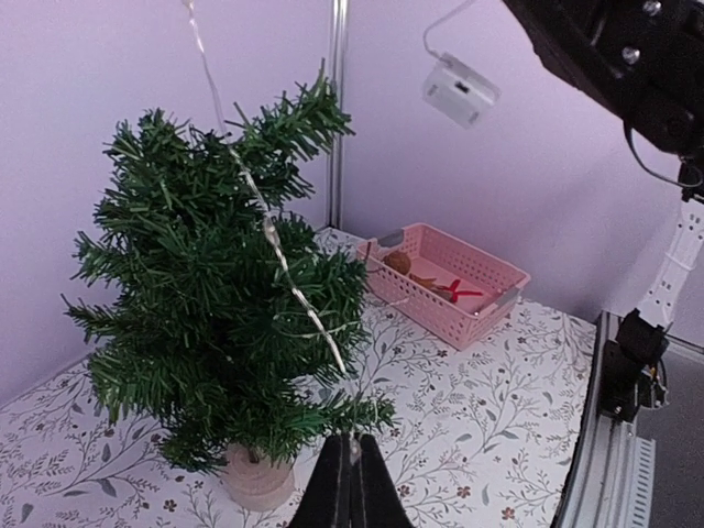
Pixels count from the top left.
(1) how far is it the surface at (103, 164) to the surface at (173, 364)
Solution: 45 cm.
(2) how far is it the surface at (323, 264) to the surface at (373, 191)
Solution: 73 cm.
(3) how far is it the surface at (224, 505) to the surface at (310, 46)
Solution: 88 cm.
